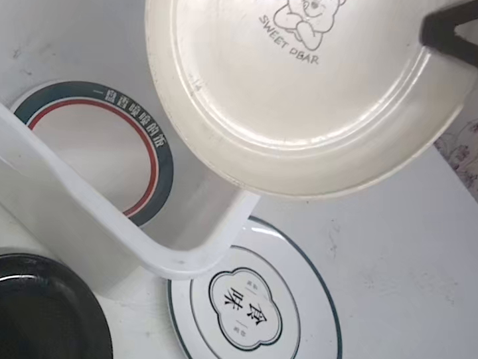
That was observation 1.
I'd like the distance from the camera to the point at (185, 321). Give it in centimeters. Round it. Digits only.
43
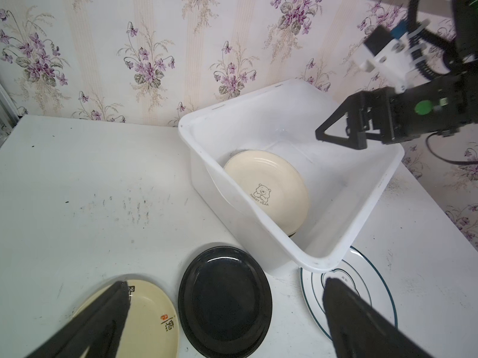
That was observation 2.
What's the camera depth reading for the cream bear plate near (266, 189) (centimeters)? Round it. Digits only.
47
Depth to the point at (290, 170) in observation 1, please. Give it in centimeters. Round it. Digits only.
30
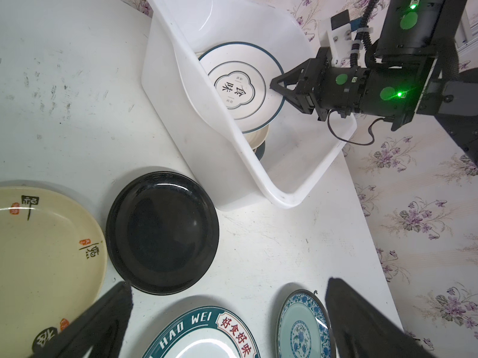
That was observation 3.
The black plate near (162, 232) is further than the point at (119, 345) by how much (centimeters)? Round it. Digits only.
19
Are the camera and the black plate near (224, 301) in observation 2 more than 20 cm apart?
Yes.
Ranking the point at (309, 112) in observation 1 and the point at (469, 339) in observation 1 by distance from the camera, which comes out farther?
point at (469, 339) in observation 1
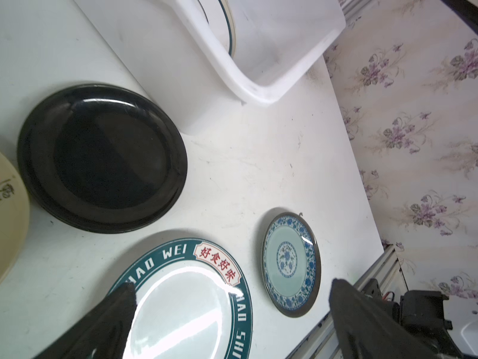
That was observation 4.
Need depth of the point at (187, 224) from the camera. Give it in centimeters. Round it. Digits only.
26
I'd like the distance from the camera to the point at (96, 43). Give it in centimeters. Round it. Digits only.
24
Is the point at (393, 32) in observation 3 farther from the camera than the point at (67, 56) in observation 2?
No.
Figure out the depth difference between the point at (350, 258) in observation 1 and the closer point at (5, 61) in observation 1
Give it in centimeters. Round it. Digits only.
13
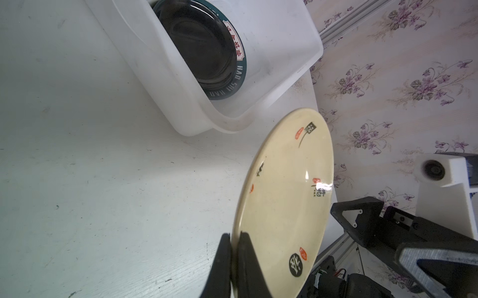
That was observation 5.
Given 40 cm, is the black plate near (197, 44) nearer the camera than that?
Yes.
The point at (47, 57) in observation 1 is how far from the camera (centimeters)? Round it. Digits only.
49
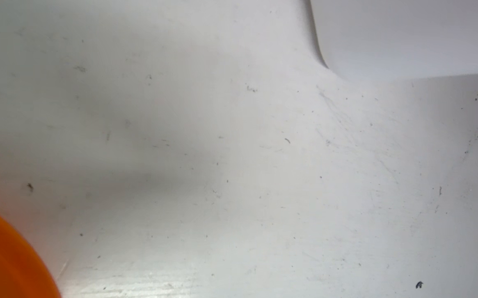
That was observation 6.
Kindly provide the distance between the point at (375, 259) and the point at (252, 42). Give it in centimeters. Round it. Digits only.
21
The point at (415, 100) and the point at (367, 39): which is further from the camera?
point at (415, 100)
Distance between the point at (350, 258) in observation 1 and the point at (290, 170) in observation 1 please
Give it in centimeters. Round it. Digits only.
31
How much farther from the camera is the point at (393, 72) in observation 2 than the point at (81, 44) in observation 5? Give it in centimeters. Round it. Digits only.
4
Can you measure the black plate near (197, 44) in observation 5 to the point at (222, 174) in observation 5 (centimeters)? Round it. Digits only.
23
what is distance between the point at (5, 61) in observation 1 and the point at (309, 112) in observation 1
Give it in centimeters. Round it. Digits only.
34
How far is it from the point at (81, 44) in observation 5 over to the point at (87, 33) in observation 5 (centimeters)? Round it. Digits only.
2
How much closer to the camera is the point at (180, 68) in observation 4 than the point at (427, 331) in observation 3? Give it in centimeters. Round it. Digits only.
42
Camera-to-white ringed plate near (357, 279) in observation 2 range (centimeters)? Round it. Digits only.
42
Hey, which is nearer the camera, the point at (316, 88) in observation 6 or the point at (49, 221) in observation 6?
point at (49, 221) in observation 6
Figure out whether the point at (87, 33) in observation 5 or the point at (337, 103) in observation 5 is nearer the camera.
point at (87, 33) in observation 5
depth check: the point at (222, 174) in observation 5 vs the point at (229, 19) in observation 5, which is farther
point at (229, 19) in observation 5
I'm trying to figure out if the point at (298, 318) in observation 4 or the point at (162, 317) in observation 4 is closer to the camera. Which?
point at (162, 317) in observation 4
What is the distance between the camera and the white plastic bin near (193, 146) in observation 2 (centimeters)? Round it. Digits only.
32
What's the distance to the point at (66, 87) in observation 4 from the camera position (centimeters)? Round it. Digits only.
21
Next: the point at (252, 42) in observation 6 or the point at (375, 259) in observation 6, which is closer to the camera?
point at (252, 42) in observation 6
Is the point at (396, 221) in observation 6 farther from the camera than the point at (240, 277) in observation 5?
Yes.
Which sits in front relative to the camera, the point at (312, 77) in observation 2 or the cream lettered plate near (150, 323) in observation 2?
cream lettered plate near (150, 323) in observation 2
